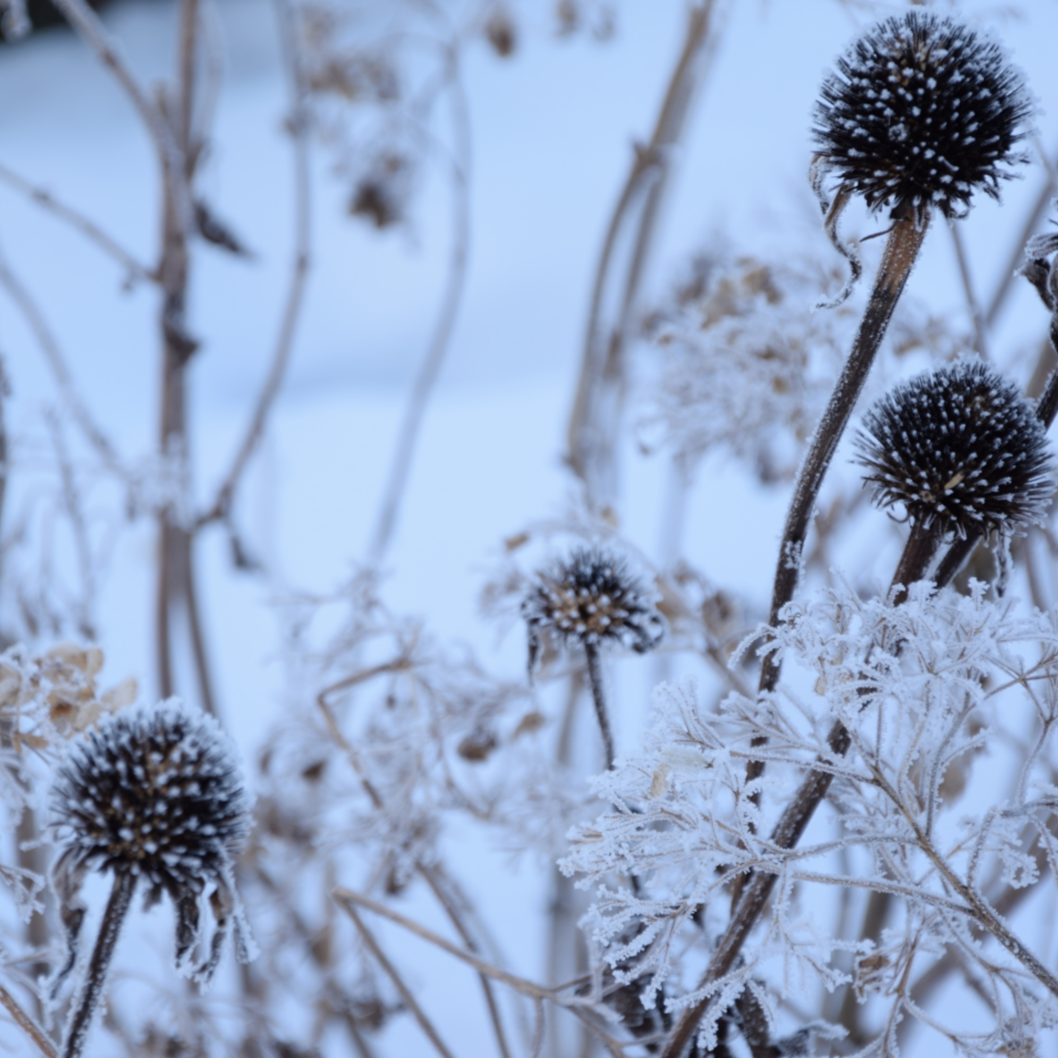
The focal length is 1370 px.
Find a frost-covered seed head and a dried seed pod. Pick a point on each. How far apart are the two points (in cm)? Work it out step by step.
Frost-covered seed head: pixel (920, 115), depth ≈ 20.6 cm
Dried seed pod: pixel (162, 816), depth ≈ 22.1 cm
Offset in the image plane ≈ 16.0 cm
Depth offset = 22.1 − 20.6 = 1.5 cm
Distance = √(offset in the image plane² + depth offset²) = √(16.0² + 1.5²) = 16.1 cm
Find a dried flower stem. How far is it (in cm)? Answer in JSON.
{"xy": [839, 416], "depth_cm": 21.4}
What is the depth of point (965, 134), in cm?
20.7
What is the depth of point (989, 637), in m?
0.21
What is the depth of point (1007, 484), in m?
0.21
